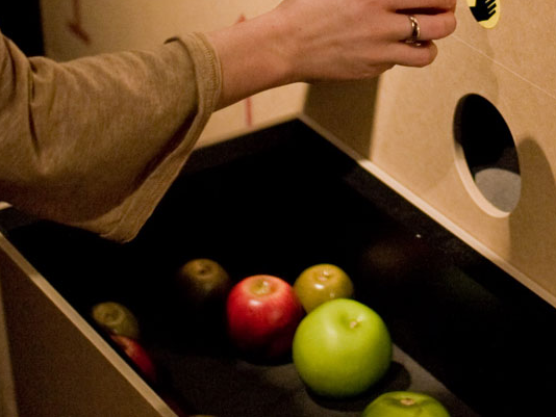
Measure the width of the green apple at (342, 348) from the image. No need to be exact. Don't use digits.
Eight centimetres.
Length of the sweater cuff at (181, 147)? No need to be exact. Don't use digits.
Sixteen centimetres.
